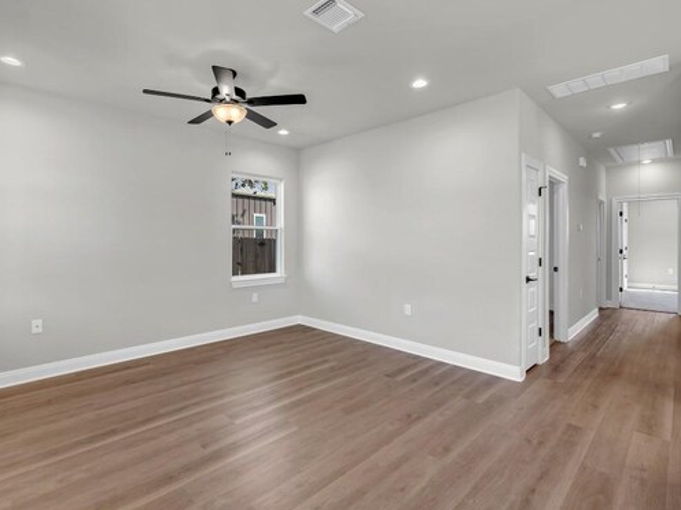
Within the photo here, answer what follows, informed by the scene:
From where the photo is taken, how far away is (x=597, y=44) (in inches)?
106

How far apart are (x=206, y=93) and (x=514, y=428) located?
13.0 ft

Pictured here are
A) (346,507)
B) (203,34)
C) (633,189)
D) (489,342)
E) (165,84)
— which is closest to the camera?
(346,507)

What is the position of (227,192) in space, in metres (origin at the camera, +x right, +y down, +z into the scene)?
(-1.58, -0.87, 4.77)

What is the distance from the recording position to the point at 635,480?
2193mm

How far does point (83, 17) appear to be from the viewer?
218 centimetres

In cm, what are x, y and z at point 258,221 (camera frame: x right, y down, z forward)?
(-128, -53, 538)

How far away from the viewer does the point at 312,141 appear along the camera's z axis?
5.31 m

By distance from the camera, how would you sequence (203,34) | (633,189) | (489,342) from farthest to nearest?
(633,189) → (489,342) → (203,34)

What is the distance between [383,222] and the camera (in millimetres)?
4665

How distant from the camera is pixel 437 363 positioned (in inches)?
158

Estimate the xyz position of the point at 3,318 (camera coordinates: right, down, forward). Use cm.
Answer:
(-315, 59, 314)

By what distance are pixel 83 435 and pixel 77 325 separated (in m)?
1.57

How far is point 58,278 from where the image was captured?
3.44m

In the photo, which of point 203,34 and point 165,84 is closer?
point 203,34

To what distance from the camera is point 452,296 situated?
4.03 meters

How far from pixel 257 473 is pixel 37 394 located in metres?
2.39

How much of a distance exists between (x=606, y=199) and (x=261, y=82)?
747cm

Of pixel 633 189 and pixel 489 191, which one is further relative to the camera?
pixel 633 189

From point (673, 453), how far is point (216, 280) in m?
4.53

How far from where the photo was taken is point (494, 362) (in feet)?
12.2

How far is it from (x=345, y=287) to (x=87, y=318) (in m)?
3.16

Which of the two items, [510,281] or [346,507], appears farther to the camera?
[510,281]
